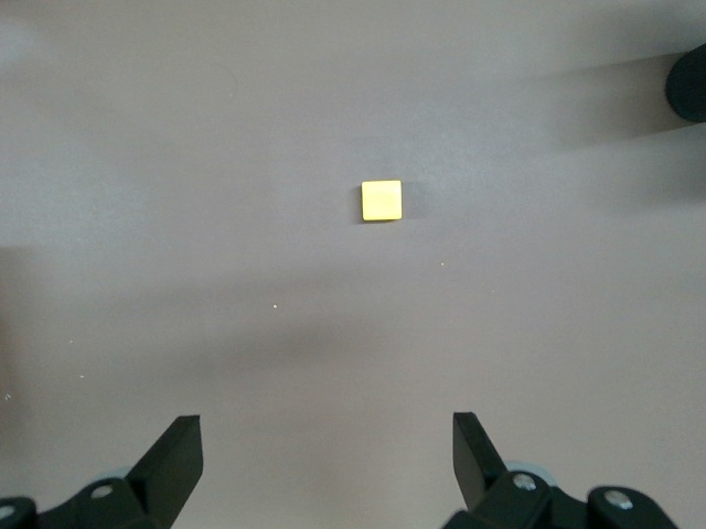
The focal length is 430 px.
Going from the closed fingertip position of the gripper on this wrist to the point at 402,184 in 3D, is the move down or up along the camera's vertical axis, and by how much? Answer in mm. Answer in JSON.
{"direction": "up", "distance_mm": 172}

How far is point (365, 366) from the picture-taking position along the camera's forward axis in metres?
0.623

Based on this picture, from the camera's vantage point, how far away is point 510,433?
629 mm

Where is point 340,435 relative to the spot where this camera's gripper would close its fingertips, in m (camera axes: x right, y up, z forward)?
(-0.012, -0.195, 0.474)

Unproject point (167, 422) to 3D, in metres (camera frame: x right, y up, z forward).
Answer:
(-0.287, -0.238, 0.644)

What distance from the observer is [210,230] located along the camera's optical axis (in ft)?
1.979

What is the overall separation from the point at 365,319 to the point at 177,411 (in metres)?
0.320

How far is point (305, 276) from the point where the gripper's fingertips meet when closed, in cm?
45.1

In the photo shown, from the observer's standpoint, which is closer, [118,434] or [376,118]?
[376,118]

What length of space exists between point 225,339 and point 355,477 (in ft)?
0.943

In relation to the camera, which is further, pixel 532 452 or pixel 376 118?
pixel 532 452

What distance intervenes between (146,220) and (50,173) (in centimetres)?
15.1

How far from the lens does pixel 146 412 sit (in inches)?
25.31

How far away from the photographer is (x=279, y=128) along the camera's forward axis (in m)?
0.582

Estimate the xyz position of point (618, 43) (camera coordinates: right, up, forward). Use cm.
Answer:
(34.4, 29.3, 55.4)

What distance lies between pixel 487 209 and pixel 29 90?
65.3 centimetres

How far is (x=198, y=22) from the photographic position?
0.566 m

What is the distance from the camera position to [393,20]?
22.00 inches

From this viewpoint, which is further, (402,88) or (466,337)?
(466,337)

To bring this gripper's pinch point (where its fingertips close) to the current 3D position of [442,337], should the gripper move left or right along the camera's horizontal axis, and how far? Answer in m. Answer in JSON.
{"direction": "right", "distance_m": 0.136}

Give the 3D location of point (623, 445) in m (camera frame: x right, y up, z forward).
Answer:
(0.397, -0.266, 0.626)

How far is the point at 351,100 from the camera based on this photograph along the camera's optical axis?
0.575 m

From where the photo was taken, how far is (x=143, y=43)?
57.2 centimetres

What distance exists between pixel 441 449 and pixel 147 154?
1.975 ft

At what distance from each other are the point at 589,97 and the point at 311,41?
1.241 feet
